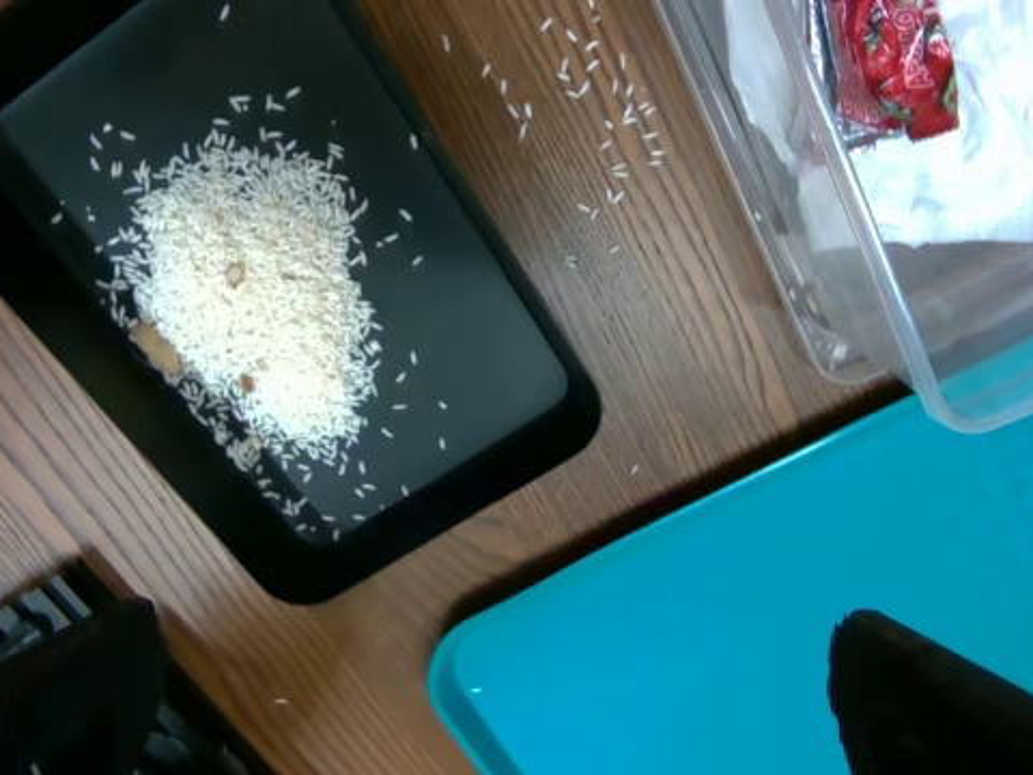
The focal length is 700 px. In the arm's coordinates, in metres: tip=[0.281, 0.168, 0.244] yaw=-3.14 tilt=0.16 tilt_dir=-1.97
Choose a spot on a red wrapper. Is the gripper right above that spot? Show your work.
Red wrapper: at (894, 54)
Spot straight below the gripper: (469, 298)
Offset right in the image ≈ 0.166 m
Offset up in the image ≈ 0.105 m
Image right, in the arm's axes = (cos(yaw), sin(yaw)) = (cos(-3.14), sin(-3.14)) = (-1.000, -0.002)
Image up, in the arm's axes = (-sin(yaw), cos(yaw)) = (0.002, -1.000)
Move = offset right · image right + offset up · image up = 0.166 · (-1.000, -0.002) + 0.105 · (0.002, -1.000) = (-0.166, -0.105) m
Goal = tip + move = (0.281, 0.168) + (-0.166, -0.105) = (0.115, 0.063) m
Length of the move = √((-0.166)² + (-0.105)²) = 0.196 m
Lined up (within 0.02 m)? 0.196 ≥ 0.02, so no
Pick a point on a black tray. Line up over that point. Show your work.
Black tray: at (76, 65)
Spot straight below the gripper: (469, 298)
Offset right in the image ≈ -0.166 m
Offset up in the image ≈ 0.099 m
Image right, in the arm's axes = (cos(yaw), sin(yaw)) = (cos(-3.14), sin(-3.14)) = (-1.000, -0.002)
Image up, in the arm's axes = (-sin(yaw), cos(yaw)) = (0.002, -1.000)
Move = offset right · image right + offset up · image up = -0.166 · (-1.000, -0.002) + 0.099 · (0.002, -1.000) = (0.166, -0.099) m
Goal = tip + move = (0.281, 0.168) + (0.166, -0.099) = (0.447, 0.069) m
Length of the move = √(0.166² + (-0.099)²) = 0.193 m
Lined up before moving (within 0.02 m)? 0.193 ≥ 0.02, so no
